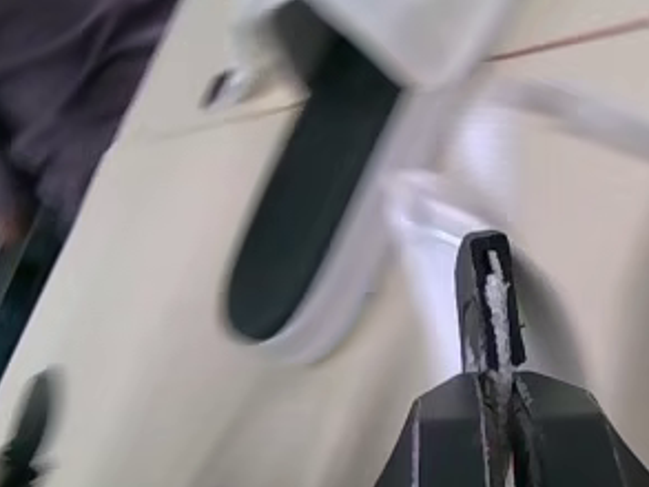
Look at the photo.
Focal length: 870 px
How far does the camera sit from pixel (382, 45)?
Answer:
about 29.0 cm
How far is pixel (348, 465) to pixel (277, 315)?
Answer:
about 6.4 cm
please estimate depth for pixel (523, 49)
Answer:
about 28.8 cm
